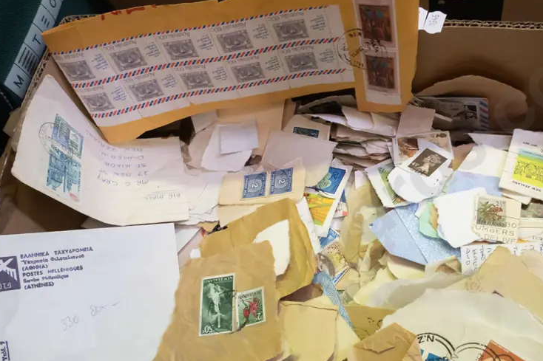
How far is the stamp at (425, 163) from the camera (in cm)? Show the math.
Edge pixels: (407, 167), (447, 158)
Real size: about 2.9 cm
Apparent size = sqrt((447 - 407)^2 + (167 - 158)^2) = 41 px
Focal length: about 530 px
Distance from the camera = focal length * real size / apparent size = 530 * 2.9 / 41 = 37.5 cm
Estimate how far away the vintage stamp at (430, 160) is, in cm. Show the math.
Edge pixels: (407, 167), (448, 160)
Real size: about 2.9 cm
Apparent size = sqrt((448 - 407)^2 + (167 - 160)^2) = 42 px
Distance from the camera = focal length * real size / apparent size = 530 * 2.9 / 42 = 36.6 cm
